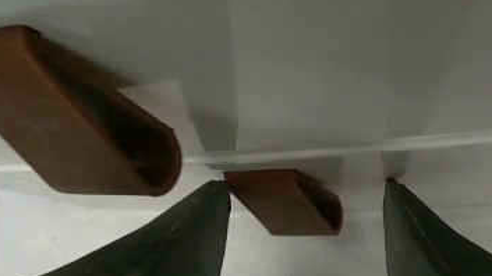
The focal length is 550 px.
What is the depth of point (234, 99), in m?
0.10
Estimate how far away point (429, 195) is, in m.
0.16
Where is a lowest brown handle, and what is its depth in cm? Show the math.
Location: (283, 201)
Edge pixels: (240, 202), (340, 202)
Span in the image = 340 − 240 = 100 px
Actual span ≈ 2.9 cm
Distance from the camera = focal length × actual span ÷ span in the image = 550 × 2.9 ÷ 100 = 15.9 cm
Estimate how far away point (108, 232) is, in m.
0.23
